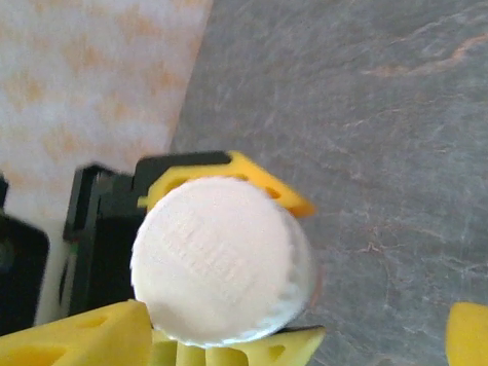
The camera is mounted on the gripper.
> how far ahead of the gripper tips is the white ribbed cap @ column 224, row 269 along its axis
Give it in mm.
10 mm
